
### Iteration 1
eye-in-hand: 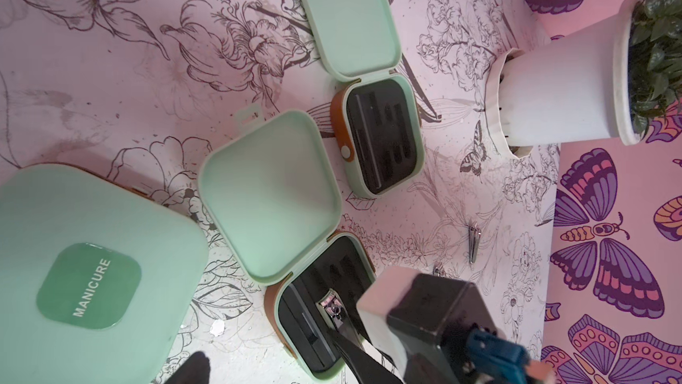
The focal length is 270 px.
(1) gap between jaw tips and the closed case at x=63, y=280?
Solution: ~0.136 metres

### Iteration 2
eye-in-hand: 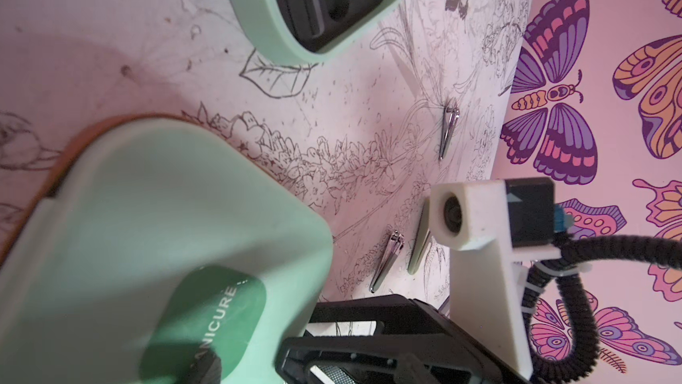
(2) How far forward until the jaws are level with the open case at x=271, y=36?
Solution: ~0.050 metres

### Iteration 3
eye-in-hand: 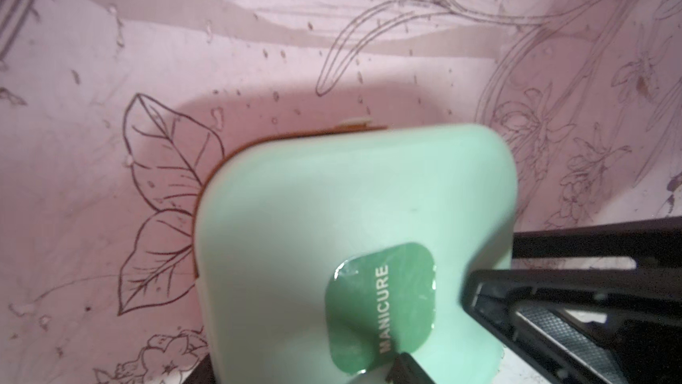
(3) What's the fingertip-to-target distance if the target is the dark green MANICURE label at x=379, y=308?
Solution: ~0.034 metres
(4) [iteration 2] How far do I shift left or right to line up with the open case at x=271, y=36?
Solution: left 0.013 metres
